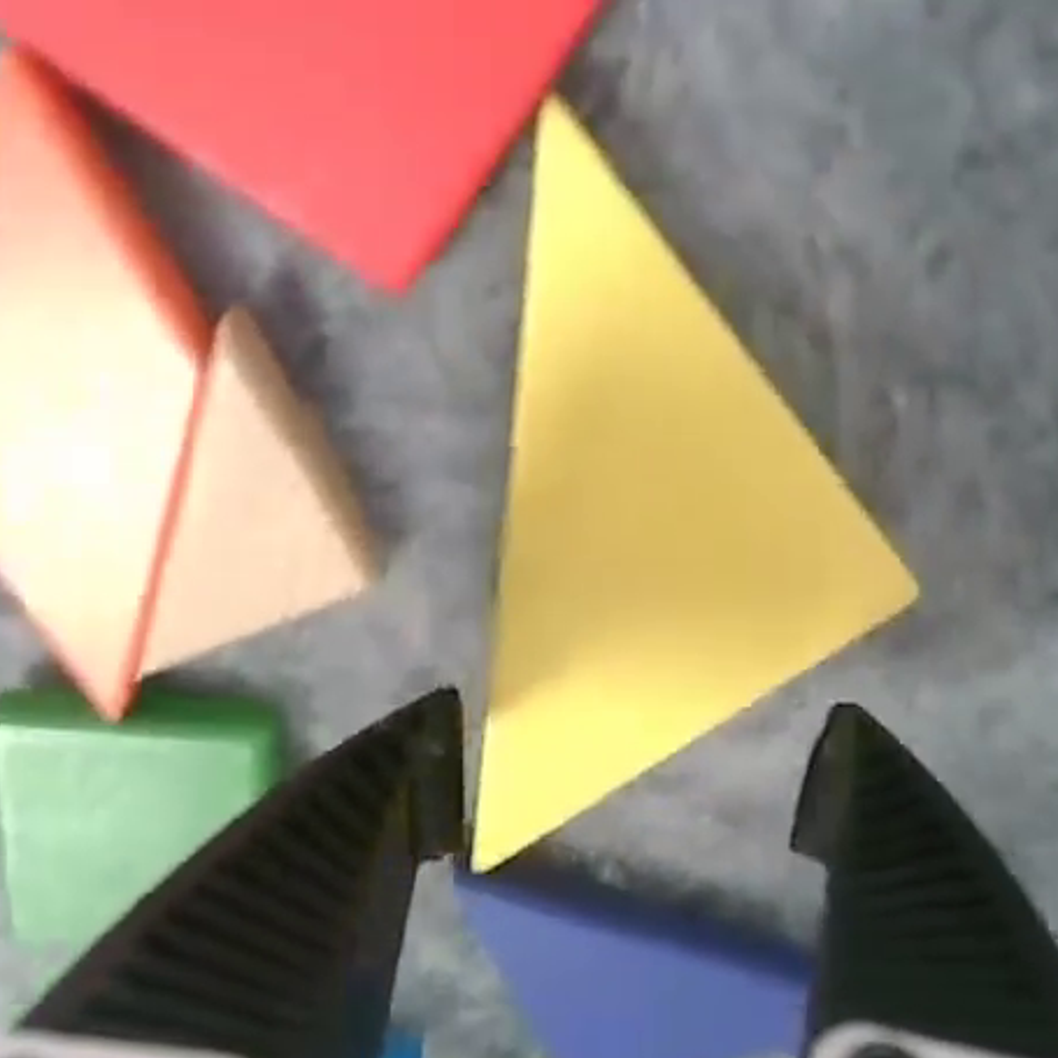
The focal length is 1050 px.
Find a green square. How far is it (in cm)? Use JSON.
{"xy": [105, 803], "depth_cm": 13.3}
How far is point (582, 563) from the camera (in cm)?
12.0
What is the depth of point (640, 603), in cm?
12.1
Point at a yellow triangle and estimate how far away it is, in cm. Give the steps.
Pixel: (691, 559)
Edge pixels: (510, 485), (865, 516)
Apparent span = sqrt((865 - 510)**2 + (516 - 485)**2) = 356 px
Physical span ~ 3.9 cm
Depth = focal length * physical span / apparent span = 1050 * 3.9 / 356 = 11.5 cm
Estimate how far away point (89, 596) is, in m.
0.123
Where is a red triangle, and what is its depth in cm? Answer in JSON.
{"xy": [87, 336], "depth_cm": 11.0}
